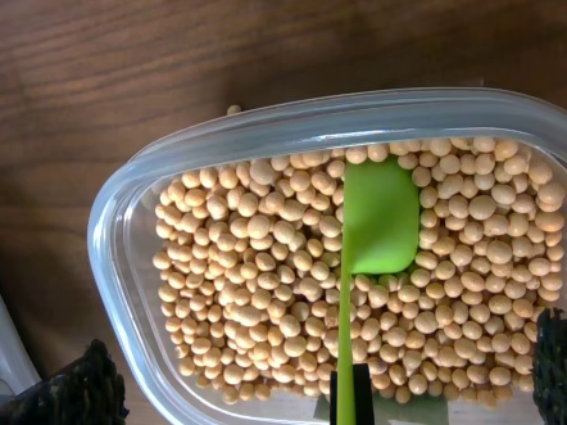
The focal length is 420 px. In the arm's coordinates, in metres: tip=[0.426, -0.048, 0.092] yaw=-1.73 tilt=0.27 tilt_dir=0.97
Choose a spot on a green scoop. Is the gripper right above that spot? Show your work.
Green scoop: at (380, 222)
Spot straight below the gripper: (348, 278)
Error right in the picture ≈ 0.010 m
Error up in the picture ≈ 0.021 m
Picture right, in the arm's axes = (cos(yaw), sin(yaw)) = (cos(-1.73), sin(-1.73)) = (-0.159, -0.987)
Picture up, in the arm's axes = (-sin(yaw), cos(yaw)) = (0.987, -0.159)
Move = error right × picture right + error up × picture up = 0.010 × (-0.159, -0.987) + 0.021 × (0.987, -0.159) = (0.019, -0.013) m
Goal = tip + move = (0.426, -0.048) + (0.019, -0.013) = (0.445, -0.061) m
Length of the move = √(0.019² + (-0.013)²) = 0.023 m
Lined up (within 0.02 m)? 0.023 ≥ 0.02, so no
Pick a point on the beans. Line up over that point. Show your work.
Beans: at (252, 274)
Spot straight below the gripper: (348, 278)
Error right in the picture ≈ -0.032 m
Error up in the picture ≈ 0.000 m
Picture right, in the arm's axes = (cos(yaw), sin(yaw)) = (cos(-1.73), sin(-1.73)) = (-0.159, -0.987)
Picture up, in the arm's axes = (-sin(yaw), cos(yaw)) = (0.987, -0.159)
Move = error right × picture right + error up × picture up = -0.032 × (-0.159, -0.987) + 0.000 × (0.987, -0.159) = (0.005, 0.032) m
Goal = tip + move = (0.426, -0.048) + (0.005, 0.032) = (0.431, -0.016) m
Length of the move = √(0.005² + 0.032²) = 0.032 m
Already lined up (within 0.02 m)? 0.032 ≥ 0.02, so no
